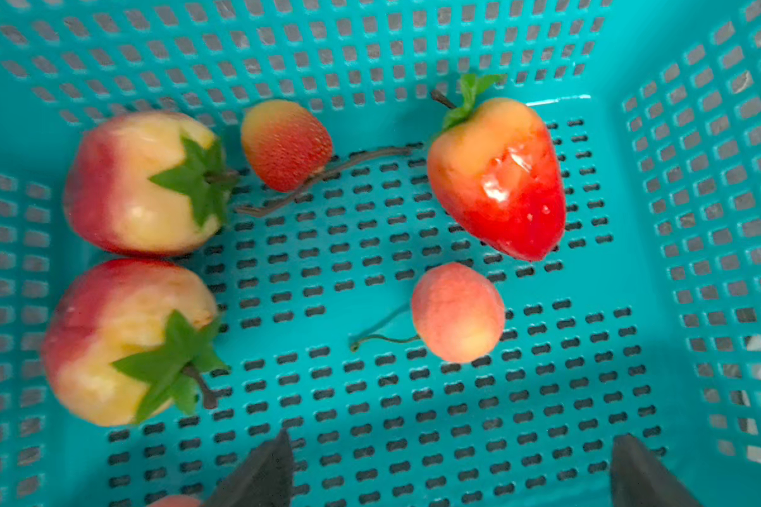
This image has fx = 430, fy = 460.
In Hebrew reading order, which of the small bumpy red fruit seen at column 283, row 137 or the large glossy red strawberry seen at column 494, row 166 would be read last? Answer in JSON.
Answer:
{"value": "the small bumpy red fruit"}
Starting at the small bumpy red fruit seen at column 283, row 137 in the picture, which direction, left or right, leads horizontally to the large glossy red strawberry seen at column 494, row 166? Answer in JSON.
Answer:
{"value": "right"}
